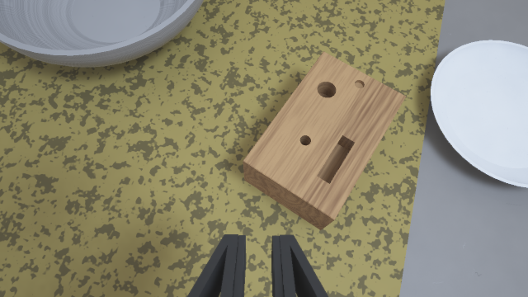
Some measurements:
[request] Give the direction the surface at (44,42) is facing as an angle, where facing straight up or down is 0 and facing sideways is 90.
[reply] 38°.
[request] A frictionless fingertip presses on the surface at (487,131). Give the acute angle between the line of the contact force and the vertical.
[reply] 0°.
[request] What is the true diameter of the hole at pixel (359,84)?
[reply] 0.3 inches.
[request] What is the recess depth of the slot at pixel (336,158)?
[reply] 0.6 inches.
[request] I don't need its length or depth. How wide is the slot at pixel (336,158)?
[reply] 0.4 inches.
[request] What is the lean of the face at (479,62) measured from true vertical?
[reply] 59°.
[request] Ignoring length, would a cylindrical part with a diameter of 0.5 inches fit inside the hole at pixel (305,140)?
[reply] No.
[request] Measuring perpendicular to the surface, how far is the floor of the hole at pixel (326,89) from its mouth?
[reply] 0.7 inches.
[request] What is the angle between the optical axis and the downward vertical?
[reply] 22°.
